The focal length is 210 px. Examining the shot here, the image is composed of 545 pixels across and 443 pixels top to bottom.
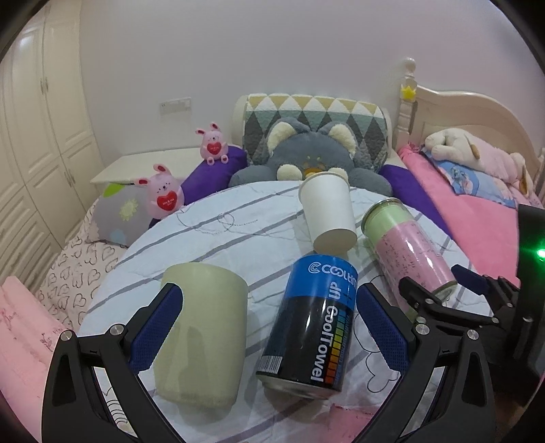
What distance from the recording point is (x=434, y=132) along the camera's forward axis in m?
0.791

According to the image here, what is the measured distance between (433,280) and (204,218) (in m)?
0.296

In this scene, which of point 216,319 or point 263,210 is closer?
point 216,319

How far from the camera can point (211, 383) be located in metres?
0.100

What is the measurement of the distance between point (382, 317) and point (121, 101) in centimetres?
169.6

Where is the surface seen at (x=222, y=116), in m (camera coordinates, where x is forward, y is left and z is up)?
(1.054, 0.259, 0.609)

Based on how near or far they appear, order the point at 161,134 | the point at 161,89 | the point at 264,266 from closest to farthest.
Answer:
the point at 264,266 → the point at 161,89 → the point at 161,134

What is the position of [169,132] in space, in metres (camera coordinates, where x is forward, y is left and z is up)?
(1.167, 0.642, 0.597)

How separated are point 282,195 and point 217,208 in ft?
0.346

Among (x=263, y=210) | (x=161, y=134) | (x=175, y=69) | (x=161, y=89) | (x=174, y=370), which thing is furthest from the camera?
(x=161, y=134)

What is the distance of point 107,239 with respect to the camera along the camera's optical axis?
838 millimetres

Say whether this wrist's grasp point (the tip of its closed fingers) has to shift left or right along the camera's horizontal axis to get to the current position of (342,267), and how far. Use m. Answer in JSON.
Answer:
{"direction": "right", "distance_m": 0.060}

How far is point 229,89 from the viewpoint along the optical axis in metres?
0.938

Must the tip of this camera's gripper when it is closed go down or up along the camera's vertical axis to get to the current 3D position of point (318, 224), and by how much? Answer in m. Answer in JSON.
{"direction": "up", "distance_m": 0.035}

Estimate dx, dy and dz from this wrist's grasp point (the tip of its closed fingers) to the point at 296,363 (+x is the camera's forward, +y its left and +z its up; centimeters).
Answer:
(-2.3, -1.7, -5.0)

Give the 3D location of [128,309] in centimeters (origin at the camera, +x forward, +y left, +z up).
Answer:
(18.3, 15.7, -9.6)

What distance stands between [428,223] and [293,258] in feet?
0.809

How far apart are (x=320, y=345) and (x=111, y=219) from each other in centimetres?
108.5

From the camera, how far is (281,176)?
760mm

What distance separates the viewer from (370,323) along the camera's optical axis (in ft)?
0.287

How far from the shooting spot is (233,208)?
0.315m

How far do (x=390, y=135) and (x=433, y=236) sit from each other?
2.434 feet

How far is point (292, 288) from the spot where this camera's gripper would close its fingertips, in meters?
0.038

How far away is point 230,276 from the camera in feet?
0.502

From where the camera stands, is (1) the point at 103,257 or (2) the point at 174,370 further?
(1) the point at 103,257

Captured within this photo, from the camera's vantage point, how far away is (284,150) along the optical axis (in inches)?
30.43

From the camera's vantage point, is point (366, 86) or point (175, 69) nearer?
point (366, 86)
